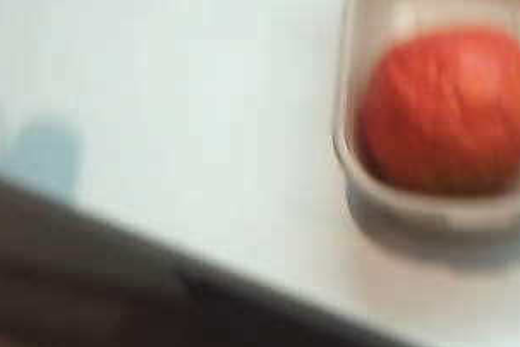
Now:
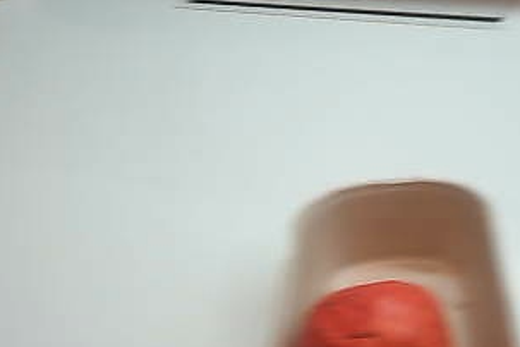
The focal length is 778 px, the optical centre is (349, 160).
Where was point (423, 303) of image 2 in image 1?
[505, 54]
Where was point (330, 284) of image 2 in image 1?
[396, 15]
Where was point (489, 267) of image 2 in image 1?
out of view
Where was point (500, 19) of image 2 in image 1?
out of view
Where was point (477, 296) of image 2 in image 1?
out of view
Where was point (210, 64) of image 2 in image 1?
out of view
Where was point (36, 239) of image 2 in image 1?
out of view
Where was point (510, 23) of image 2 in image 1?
out of view
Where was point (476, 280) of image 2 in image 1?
out of view
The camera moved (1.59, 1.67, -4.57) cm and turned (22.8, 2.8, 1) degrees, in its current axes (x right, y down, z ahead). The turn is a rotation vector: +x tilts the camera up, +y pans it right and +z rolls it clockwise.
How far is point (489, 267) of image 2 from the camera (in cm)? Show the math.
In image 1: out of view, so can't triangulate
Depth ≈ 40.9 cm
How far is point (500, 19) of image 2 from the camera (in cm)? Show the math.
In image 1: out of view, so can't triangulate
Depth ≈ 77.2 cm
